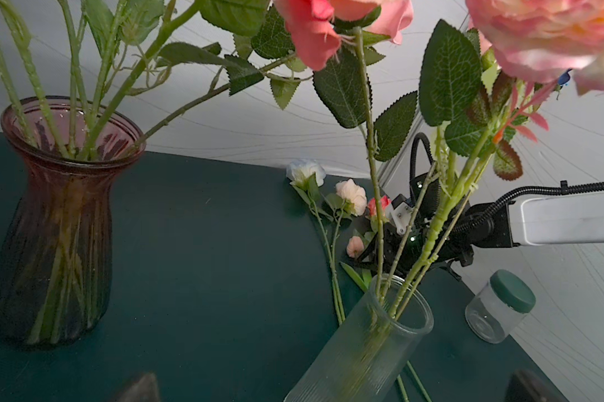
longest dimension the green-lidded jar at pixel (499, 308)
Give it in cm. Digits only.
=> 13.1
Work out whether the green-lidded jar at pixel (499, 308) or the dark vase at pixel (55, 238) is the more distant one.
=> green-lidded jar
